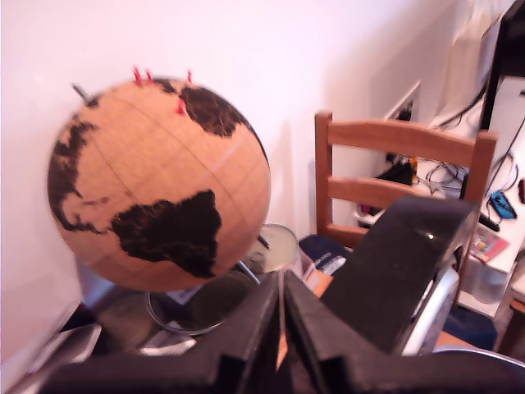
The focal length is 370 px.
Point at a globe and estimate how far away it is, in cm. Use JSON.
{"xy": [160, 181], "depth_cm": 31.6}
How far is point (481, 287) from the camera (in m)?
0.973
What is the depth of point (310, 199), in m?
0.961
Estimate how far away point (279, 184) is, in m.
0.830
